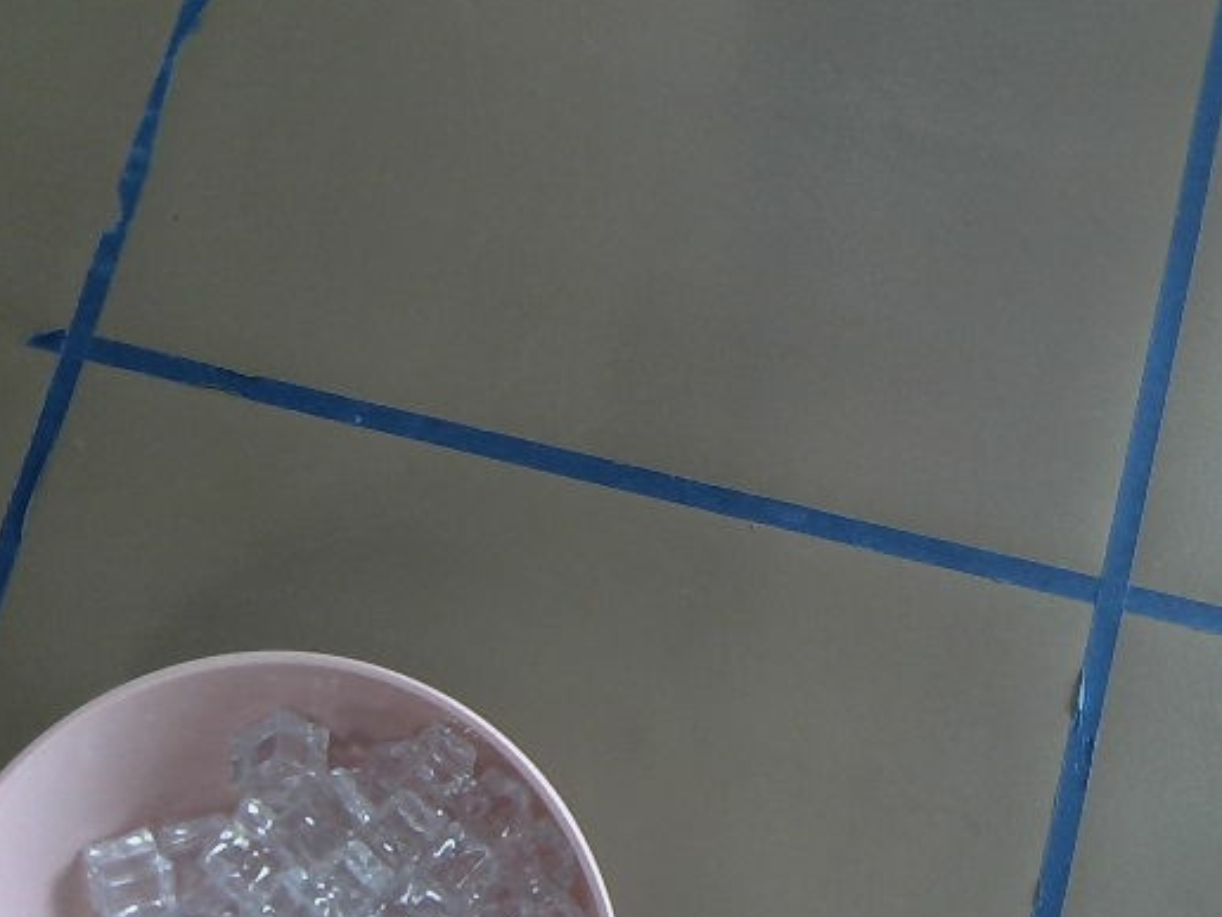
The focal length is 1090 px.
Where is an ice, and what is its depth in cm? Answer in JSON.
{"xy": [131, 887], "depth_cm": 34.8}
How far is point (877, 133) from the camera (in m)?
0.428
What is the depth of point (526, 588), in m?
0.404
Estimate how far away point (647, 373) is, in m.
0.415
